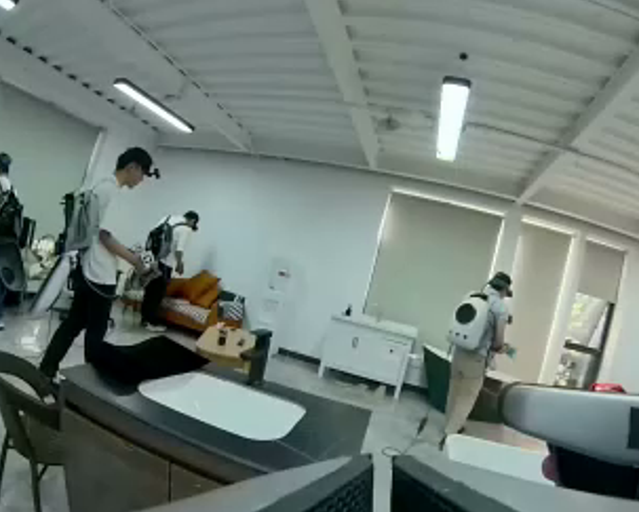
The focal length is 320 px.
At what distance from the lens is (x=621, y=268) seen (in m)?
3.36

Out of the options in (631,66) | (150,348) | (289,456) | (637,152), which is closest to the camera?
(289,456)

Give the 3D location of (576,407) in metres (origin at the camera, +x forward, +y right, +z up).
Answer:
(0.101, 0.112, -0.065)

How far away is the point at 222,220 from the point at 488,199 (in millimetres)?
3847

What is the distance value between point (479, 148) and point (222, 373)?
3.36m

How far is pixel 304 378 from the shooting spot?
3.54 metres

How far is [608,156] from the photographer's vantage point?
90.83 inches

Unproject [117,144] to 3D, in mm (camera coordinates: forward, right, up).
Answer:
(4809, -3251, 1835)

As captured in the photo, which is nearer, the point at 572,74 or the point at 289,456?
the point at 289,456

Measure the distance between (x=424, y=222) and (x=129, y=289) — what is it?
14.232 ft

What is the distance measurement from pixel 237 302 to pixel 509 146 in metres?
3.89

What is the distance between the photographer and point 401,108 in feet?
9.55

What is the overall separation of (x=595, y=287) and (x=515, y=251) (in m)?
1.36

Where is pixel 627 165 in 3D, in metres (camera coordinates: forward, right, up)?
(2.255, 2.944, 1.038)

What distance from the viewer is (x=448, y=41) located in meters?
1.94

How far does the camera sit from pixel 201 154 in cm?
518.6

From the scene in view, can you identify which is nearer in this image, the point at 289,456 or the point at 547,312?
the point at 289,456

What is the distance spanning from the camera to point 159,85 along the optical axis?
3665 millimetres

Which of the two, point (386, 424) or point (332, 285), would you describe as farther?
point (332, 285)

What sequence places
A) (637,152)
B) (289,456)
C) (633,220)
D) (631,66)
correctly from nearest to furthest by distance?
1. (289,456)
2. (631,66)
3. (637,152)
4. (633,220)

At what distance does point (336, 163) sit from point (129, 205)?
3.57m

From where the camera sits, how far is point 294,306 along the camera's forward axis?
14.495 ft

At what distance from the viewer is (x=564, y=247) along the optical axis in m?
3.63
